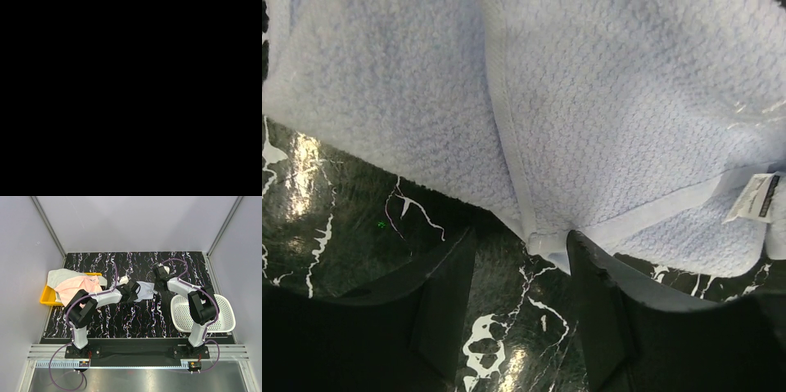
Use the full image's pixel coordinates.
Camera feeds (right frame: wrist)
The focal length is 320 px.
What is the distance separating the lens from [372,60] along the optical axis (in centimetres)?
11.1

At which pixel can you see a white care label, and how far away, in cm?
(753, 198), 16.5 cm

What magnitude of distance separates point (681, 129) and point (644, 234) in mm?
54

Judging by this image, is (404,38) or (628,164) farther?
(628,164)

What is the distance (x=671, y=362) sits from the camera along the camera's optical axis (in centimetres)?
5.3

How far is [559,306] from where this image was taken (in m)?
0.182

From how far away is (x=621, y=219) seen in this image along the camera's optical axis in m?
0.155

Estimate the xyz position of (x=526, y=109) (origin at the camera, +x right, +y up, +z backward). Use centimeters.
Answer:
(0.0, 3.5, -12.5)

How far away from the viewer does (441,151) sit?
0.411ft

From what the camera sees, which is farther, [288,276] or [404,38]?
[288,276]

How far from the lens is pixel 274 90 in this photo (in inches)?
4.26

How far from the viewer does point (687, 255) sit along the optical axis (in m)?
0.170

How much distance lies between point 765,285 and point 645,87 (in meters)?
0.192

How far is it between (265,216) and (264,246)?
1.4cm

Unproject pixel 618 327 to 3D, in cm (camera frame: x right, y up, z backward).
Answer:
(2.1, -2.9, -7.1)

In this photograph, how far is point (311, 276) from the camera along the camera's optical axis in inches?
5.44

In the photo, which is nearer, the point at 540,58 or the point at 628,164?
the point at 540,58
